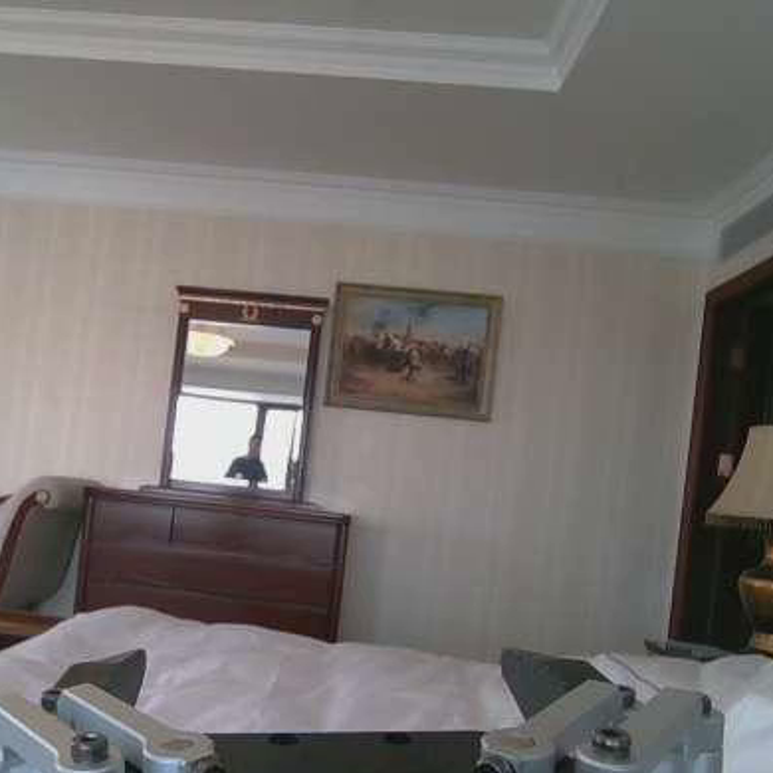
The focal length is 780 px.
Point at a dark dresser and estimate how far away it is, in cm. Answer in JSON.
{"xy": [193, 555], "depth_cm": 332.7}
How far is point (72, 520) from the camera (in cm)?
342.2
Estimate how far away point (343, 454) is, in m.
3.74
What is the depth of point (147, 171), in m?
3.78
